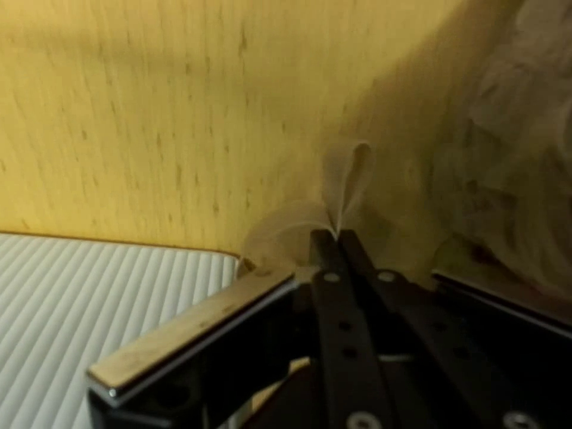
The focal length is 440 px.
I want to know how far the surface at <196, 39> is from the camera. 17.2 centimeters.
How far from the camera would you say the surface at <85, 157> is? 20.0 centimeters.
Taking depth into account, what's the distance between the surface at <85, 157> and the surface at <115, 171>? 1.5 centimeters.
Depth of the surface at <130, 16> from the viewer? 16.8 centimeters.
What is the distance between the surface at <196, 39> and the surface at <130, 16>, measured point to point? 2.7 centimeters.
